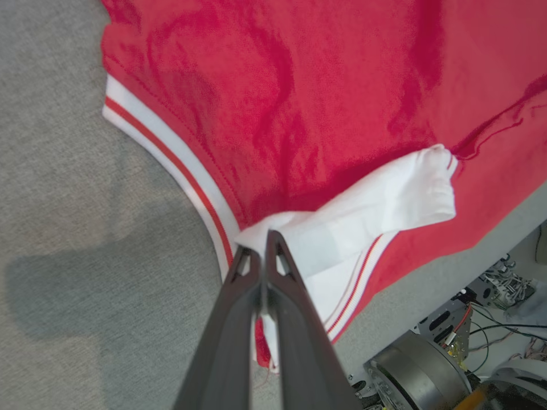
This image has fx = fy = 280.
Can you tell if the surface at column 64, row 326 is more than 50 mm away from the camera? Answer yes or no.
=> Yes.
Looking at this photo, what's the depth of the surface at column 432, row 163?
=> Roughly 171 mm.
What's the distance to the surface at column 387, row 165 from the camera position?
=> Roughly 164 mm.
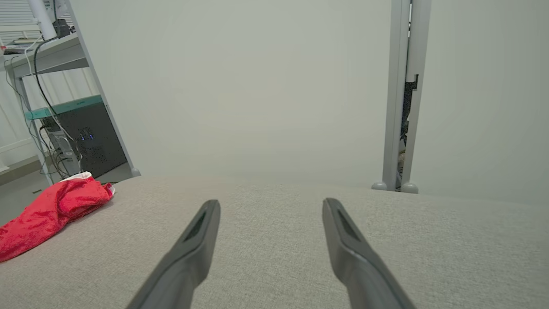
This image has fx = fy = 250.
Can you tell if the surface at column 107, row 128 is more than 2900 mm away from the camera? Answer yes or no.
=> No.
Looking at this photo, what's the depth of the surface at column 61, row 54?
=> Roughly 1047 mm.
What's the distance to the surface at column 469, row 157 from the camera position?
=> Roughly 576 mm.
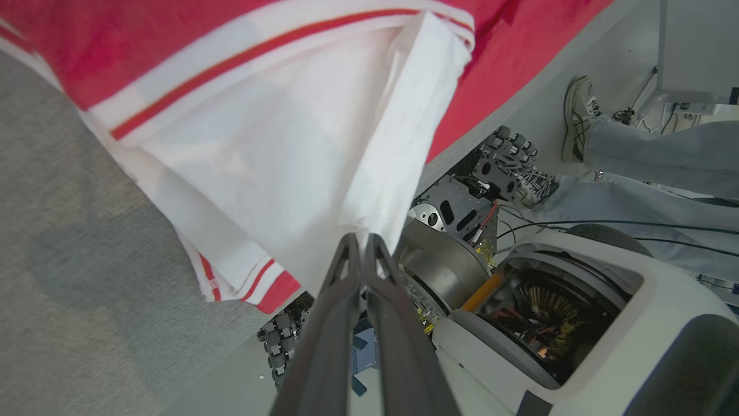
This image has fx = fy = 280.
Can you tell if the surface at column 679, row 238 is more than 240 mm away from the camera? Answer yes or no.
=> Yes.
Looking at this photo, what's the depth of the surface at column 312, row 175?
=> Roughly 126 mm.
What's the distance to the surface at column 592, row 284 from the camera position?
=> Roughly 269 mm.
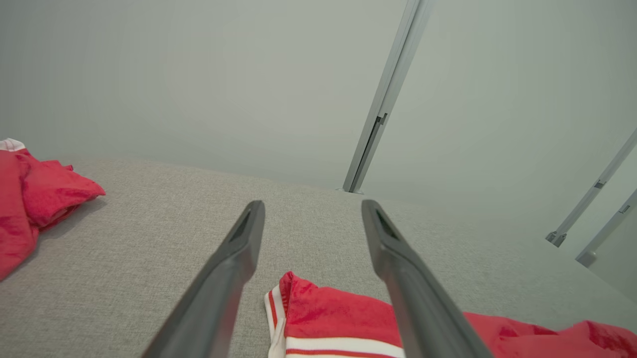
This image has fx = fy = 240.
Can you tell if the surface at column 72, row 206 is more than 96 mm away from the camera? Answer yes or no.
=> Yes.
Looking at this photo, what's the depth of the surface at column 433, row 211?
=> Roughly 508 mm.
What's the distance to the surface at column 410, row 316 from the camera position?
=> Roughly 61 mm.
